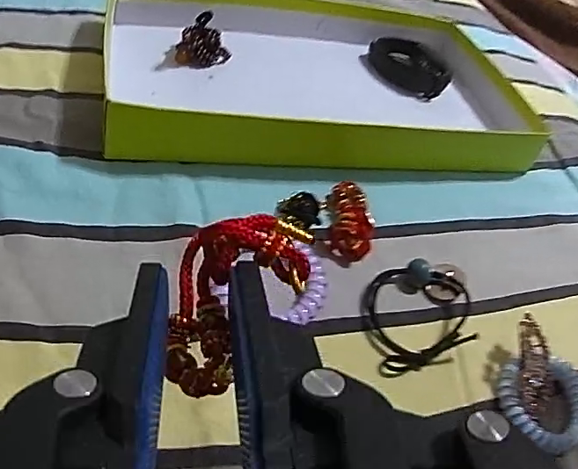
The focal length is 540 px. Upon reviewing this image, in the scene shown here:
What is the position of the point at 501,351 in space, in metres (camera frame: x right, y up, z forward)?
(0.103, -0.059, 0.243)

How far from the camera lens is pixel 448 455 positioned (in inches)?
2.99

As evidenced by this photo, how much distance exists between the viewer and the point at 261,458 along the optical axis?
0.076 m

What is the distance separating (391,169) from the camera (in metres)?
0.310

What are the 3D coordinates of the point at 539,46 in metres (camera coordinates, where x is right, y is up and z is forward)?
(0.367, 0.247, 0.679)

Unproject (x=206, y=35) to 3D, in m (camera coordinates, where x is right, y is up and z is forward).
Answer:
(-0.050, 0.124, 0.320)

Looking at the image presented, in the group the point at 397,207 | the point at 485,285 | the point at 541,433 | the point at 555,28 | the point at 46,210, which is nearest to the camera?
the point at 541,433

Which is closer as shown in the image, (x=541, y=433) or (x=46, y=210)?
(x=541, y=433)

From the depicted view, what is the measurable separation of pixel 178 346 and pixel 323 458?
0.169 feet

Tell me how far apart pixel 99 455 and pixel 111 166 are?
0.202m

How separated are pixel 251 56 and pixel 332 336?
0.699 ft

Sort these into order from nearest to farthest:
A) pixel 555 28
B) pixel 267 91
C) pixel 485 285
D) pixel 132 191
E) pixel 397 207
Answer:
pixel 132 191 → pixel 485 285 → pixel 397 207 → pixel 267 91 → pixel 555 28

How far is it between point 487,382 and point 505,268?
0.076 metres

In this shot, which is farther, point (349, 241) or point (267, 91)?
point (267, 91)

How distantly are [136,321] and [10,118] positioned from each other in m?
0.208

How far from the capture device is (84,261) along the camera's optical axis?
215 millimetres

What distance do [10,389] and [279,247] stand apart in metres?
0.112

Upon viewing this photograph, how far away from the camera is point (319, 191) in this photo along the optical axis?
28.3 cm

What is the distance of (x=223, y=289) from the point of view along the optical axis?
0.418 ft

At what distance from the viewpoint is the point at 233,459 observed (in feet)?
0.585

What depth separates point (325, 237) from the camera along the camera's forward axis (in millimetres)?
262

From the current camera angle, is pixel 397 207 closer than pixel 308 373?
No

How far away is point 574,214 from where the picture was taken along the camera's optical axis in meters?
0.333
